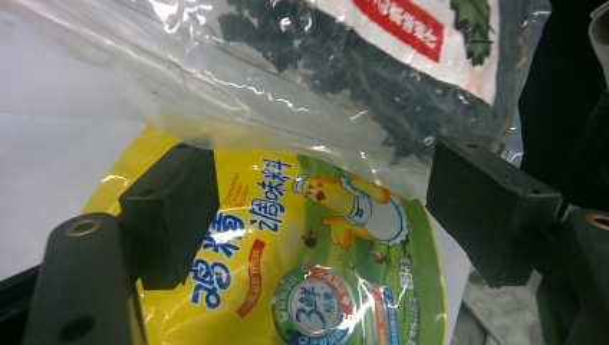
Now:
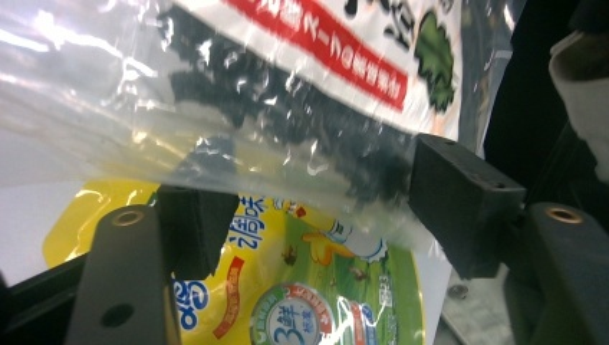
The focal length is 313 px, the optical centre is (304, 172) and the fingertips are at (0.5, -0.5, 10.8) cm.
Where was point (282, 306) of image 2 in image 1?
[303, 287]
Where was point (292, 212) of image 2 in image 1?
[311, 195]
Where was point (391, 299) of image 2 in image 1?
[412, 282]
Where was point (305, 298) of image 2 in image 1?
[326, 279]
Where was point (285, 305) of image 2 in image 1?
[306, 286]
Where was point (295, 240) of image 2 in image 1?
[315, 223]
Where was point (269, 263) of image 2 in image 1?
[290, 245]
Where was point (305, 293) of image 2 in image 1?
[325, 275]
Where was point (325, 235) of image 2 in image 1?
[345, 218]
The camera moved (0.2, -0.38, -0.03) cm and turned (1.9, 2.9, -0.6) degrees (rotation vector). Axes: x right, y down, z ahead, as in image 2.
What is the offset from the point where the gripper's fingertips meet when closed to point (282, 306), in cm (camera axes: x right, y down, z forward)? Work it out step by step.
Match in image 1: (303, 287)
Lens distortion: small
With the camera's turn undone = (303, 287) rotated by (-1.9, -2.9, 0.6) degrees = (286, 299)
Parallax in y = 299 - 306 = -7 px, too small to triangulate
Estimated depth: about 15.6 cm
Right of the camera = (x - centre x) * depth / focal length = (282 - 304) * 15.6 / 313 = -1.1 cm
Down from the camera = (y - centre y) * depth / focal length = (306 - 172) * 15.6 / 313 = 6.7 cm
From the fingertips = (right, down, depth) - fingertips = (-1.1, 6.7, 15.6) - (0.5, -0.5, 10.8) = (-1.6, 7.2, 4.8) cm
Would the fingertips close on that exact spot? no
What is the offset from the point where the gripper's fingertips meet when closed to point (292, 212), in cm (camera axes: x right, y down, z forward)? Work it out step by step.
Match in image 1: (311, 195)
Lens distortion: small
With the camera's turn undone = (311, 195) rotated by (-1.9, -2.9, 0.6) degrees = (295, 205)
Parallax in y = 205 - 212 = -7 px, too small to triangulate
Estimated depth: about 19.7 cm
Right of the camera = (x - centre x) * depth / focal length = (292 - 304) * 19.7 / 313 = -0.8 cm
Down from the camera = (y - centre y) * depth / focal length = (212 - 172) * 19.7 / 313 = 2.5 cm
From the fingertips = (right, down, depth) - fingertips = (-0.8, 2.5, 19.7) - (0.5, -0.5, 10.8) = (-1.3, 3.0, 8.9) cm
Would the fingertips close on that exact spot? no
